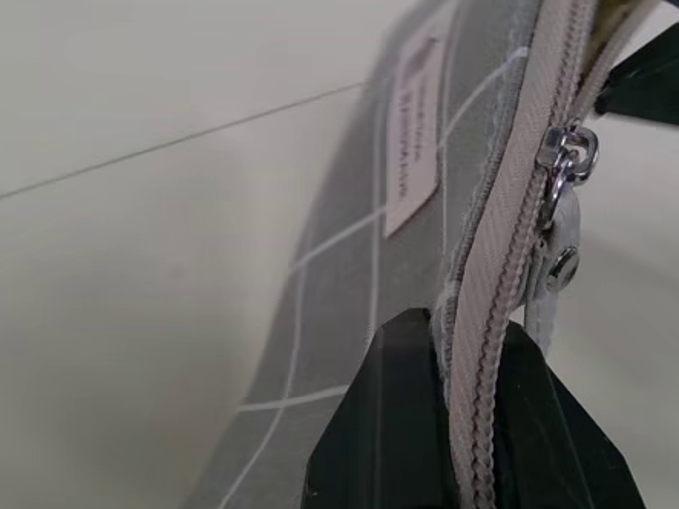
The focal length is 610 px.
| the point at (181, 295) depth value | 207 mm |
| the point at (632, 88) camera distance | 116 mm |
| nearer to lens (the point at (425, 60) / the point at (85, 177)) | The point at (425, 60) |
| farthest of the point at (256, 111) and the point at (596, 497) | The point at (256, 111) |
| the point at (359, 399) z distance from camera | 69 mm |
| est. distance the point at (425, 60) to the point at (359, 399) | 105 mm |
